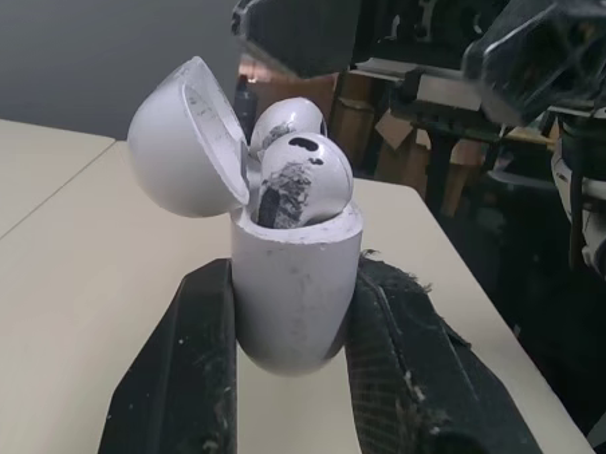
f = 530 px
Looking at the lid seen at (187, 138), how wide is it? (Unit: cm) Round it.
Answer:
For the lid seen at (187, 138), the width is 2cm.
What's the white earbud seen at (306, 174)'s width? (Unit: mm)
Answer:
The white earbud seen at (306, 174) has a width of 13mm.
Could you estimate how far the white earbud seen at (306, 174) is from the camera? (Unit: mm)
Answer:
Measured from the camera, the white earbud seen at (306, 174) is 76mm away.
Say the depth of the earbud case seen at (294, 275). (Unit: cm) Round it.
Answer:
The z-distance from the camera to the earbud case seen at (294, 275) is 8cm.
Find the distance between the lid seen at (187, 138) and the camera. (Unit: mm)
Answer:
The lid seen at (187, 138) sits 71mm from the camera.
